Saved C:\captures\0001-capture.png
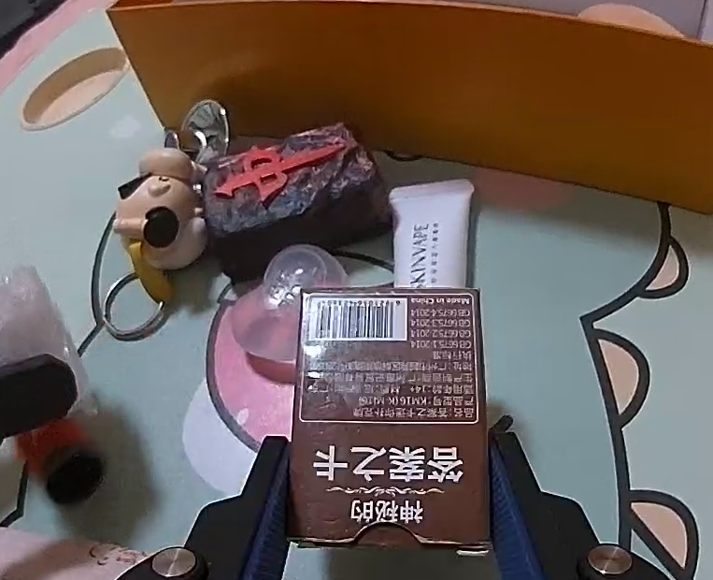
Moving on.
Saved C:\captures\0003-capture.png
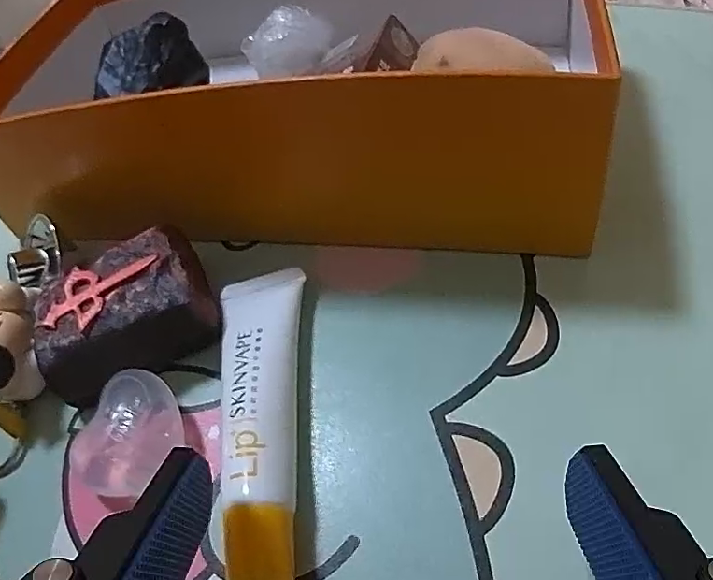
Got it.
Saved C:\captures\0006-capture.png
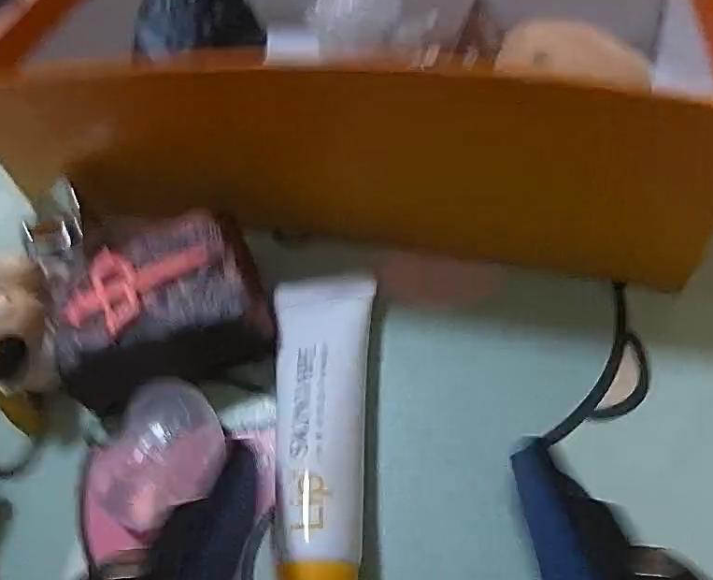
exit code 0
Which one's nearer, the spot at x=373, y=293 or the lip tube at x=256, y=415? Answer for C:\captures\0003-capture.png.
The lip tube at x=256, y=415.
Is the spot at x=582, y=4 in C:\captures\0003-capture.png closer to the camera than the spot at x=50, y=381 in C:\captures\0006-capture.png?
No.
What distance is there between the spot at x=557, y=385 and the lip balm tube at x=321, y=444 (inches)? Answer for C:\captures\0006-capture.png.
2.4 in.
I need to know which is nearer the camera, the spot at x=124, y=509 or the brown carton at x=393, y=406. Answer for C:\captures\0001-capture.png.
The brown carton at x=393, y=406.
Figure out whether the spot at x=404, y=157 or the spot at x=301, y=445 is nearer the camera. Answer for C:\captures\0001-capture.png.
The spot at x=301, y=445.
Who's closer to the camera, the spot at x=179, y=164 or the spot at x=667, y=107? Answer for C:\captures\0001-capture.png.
The spot at x=667, y=107.
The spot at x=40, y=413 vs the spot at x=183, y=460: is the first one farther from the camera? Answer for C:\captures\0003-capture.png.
Yes.
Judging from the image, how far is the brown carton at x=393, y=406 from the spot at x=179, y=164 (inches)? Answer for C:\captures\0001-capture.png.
4.8 in.
